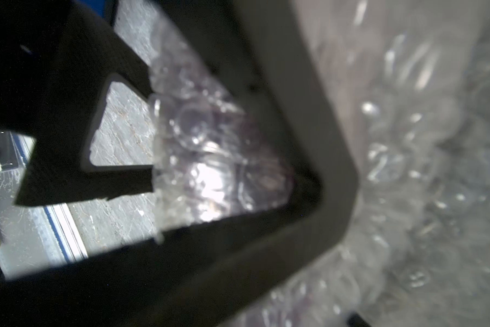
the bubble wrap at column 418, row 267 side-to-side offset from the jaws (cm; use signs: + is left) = -6.8
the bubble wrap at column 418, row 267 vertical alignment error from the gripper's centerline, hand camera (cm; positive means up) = 2.3
